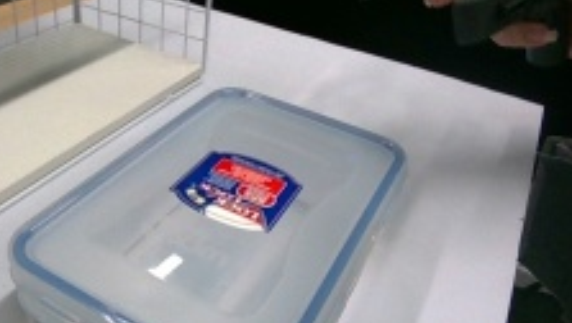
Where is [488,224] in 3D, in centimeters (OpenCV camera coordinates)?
(13.0, 4.1, 39.3)

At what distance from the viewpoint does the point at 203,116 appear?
0.318 meters

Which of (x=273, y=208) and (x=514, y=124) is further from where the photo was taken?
(x=514, y=124)

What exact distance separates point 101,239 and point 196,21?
448mm

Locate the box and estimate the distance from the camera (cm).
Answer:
[206, 239], 23.3 cm

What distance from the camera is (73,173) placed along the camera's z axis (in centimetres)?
36.0

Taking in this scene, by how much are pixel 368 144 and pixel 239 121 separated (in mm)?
72

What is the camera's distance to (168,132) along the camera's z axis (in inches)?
11.70

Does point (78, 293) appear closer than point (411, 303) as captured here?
Yes

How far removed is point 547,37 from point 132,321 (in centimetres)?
29.4

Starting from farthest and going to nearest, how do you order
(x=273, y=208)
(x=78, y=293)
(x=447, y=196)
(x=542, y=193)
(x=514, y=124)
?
(x=514, y=124) > (x=447, y=196) > (x=273, y=208) > (x=78, y=293) > (x=542, y=193)

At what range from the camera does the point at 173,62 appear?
49.2 cm

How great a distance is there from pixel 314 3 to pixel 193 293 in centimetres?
64.7

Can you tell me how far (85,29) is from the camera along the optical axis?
527 mm

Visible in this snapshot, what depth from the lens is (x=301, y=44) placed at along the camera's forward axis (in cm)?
60.8

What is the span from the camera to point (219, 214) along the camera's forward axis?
246 millimetres

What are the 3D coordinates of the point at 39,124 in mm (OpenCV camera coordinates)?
(-177, -26, 378)

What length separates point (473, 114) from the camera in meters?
0.527
